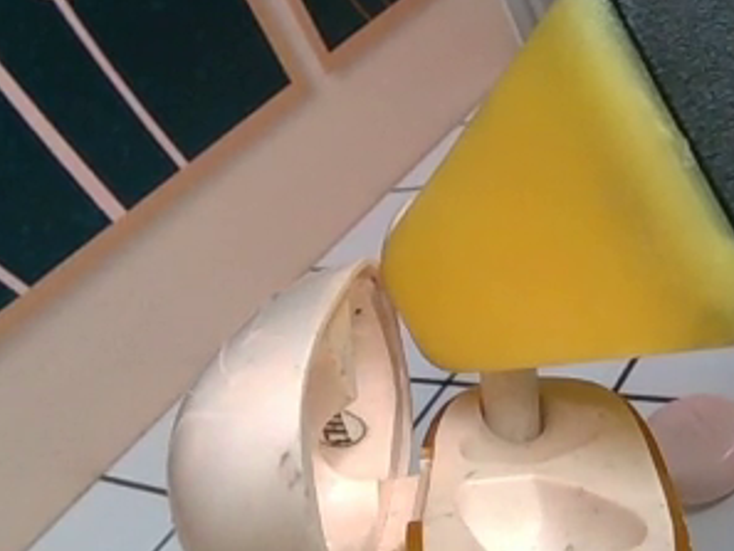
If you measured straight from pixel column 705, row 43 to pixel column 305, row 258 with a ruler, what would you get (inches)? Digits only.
24.8
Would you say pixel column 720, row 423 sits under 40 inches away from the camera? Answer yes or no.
Yes
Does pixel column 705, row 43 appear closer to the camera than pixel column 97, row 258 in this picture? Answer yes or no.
Yes
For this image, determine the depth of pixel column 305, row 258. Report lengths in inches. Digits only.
27.7
